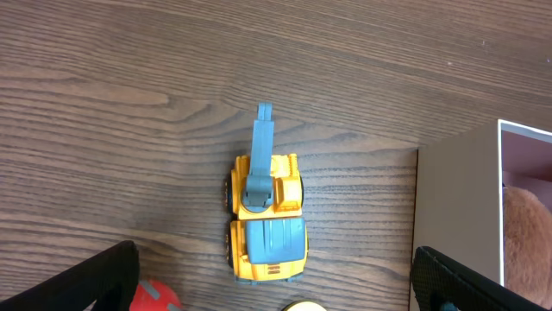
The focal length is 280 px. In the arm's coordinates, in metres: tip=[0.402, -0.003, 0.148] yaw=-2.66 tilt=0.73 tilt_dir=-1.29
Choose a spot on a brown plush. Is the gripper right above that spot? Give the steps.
Brown plush: at (528, 217)
Spot straight below the gripper: (250, 242)
Error right in the image ≈ 0.206 m
Error up in the image ≈ 0.019 m
Image right, in the arm's axes = (cos(yaw), sin(yaw)) = (cos(-2.66), sin(-2.66)) = (-0.886, -0.463)
Image up, in the arm's axes = (-sin(yaw), cos(yaw)) = (0.463, -0.886)
Move = error right × image right + error up × image up = 0.206 × (-0.886, -0.463) + 0.019 × (0.463, -0.886) = (-0.174, -0.112) m
Target = tip + move = (0.402, -0.003) + (-0.174, -0.112) = (0.228, -0.115) m
Distance to move = √((-0.174)² + (-0.112)²) = 0.207 m
Lined up (within 0.02 m)? 0.207 ≥ 0.02, so no
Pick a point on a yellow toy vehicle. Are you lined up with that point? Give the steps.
Yellow toy vehicle: at (267, 240)
Spot straight below the gripper: (250, 242)
Error right in the image ≈ 0.011 m
Error up in the image ≈ 0.001 m
Image right, in the arm's axes = (cos(yaw), sin(yaw)) = (cos(-2.66), sin(-2.66)) = (-0.886, -0.463)
Image up, in the arm's axes = (-sin(yaw), cos(yaw)) = (0.463, -0.886)
Move = error right × image right + error up × image up = 0.011 × (-0.886, -0.463) + 0.001 × (0.463, -0.886) = (-0.009, -0.006) m
Target = tip + move = (0.402, -0.003) + (-0.009, -0.006) = (0.393, -0.009) m
Distance to move = √((-0.009)² + (-0.006)²) = 0.011 m
Lined up (within 0.02 m)? 0.011 < 0.02, so yes
